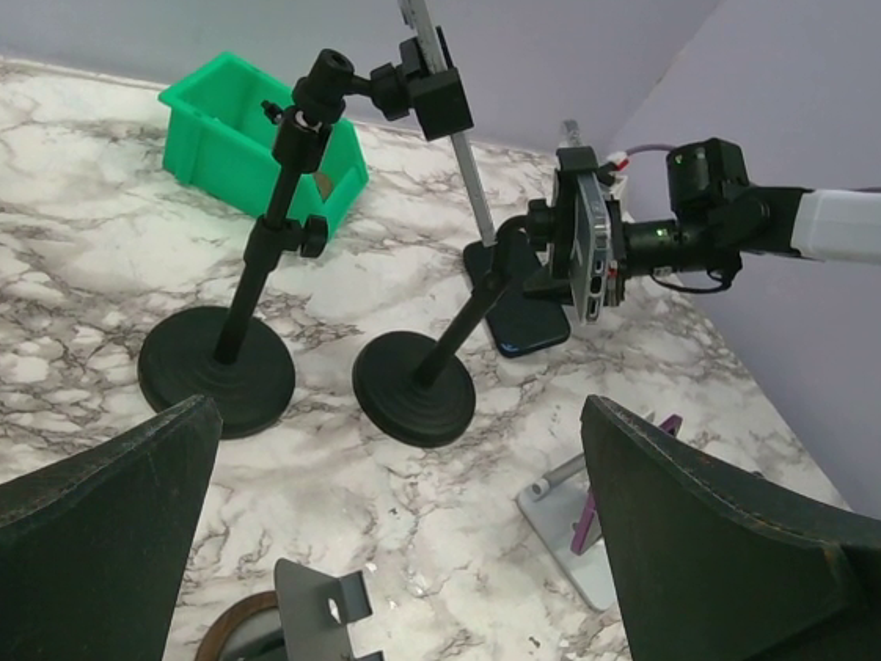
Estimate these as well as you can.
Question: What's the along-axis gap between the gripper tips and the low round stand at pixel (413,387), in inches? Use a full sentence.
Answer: Only counting the approach direction, the low round stand at pixel (413,387) is forward of the fingertip plane by 8.5 inches.

